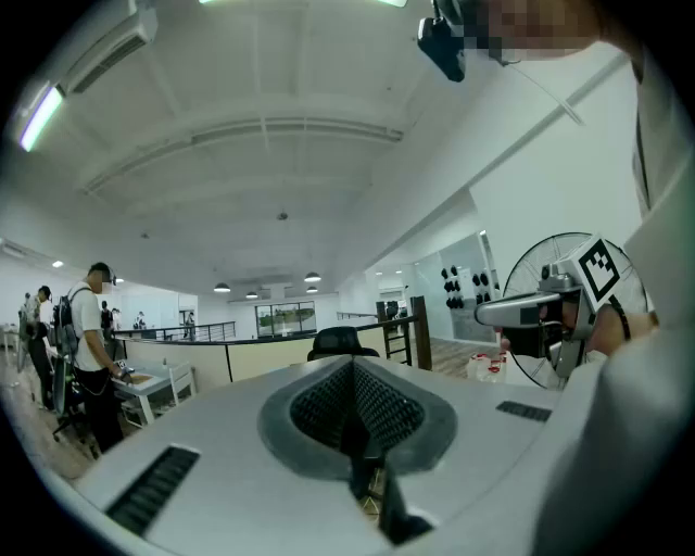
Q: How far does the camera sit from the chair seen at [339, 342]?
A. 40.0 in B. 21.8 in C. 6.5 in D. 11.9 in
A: A. 40.0 in
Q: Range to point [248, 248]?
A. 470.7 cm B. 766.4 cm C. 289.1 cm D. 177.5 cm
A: A. 470.7 cm
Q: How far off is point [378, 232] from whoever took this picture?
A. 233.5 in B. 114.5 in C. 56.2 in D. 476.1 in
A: B. 114.5 in
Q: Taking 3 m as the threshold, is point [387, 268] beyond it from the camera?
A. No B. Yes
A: B. Yes
